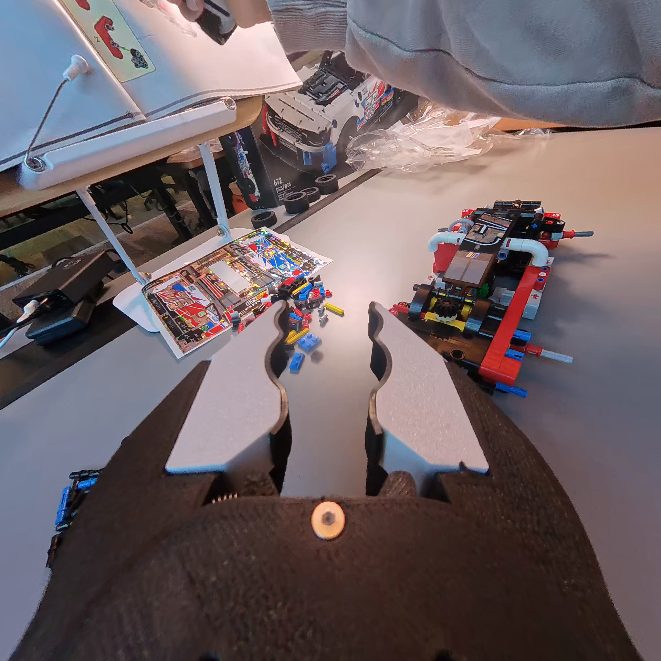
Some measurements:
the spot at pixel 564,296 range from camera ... 22 cm
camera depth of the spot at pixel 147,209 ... 348 cm
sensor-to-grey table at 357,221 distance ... 41 cm
